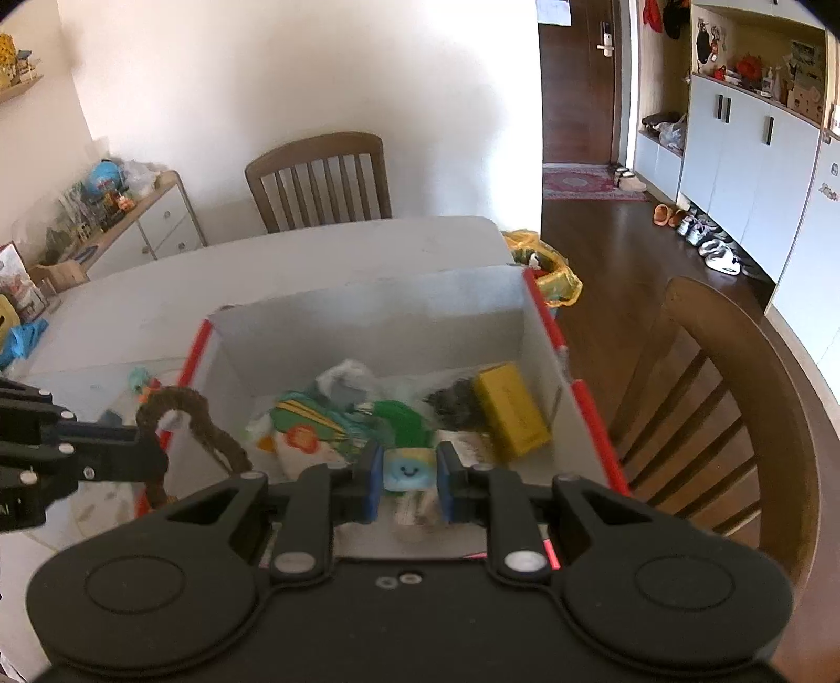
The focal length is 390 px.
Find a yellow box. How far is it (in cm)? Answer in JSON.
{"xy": [517, 425], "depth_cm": 28.1}
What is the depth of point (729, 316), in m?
0.349
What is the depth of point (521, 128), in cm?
108.0
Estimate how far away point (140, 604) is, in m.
0.037
